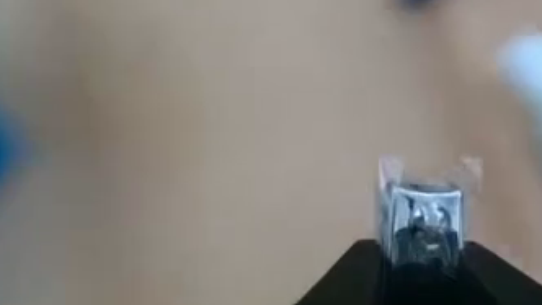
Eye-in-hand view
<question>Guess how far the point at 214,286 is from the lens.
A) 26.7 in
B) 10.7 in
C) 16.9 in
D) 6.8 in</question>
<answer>D</answer>
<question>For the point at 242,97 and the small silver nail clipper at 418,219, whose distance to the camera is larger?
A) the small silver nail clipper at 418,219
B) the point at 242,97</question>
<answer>B</answer>
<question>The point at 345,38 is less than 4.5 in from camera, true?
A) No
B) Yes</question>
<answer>A</answer>
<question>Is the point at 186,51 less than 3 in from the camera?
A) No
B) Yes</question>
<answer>A</answer>
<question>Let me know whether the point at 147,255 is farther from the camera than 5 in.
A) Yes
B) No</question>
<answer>A</answer>
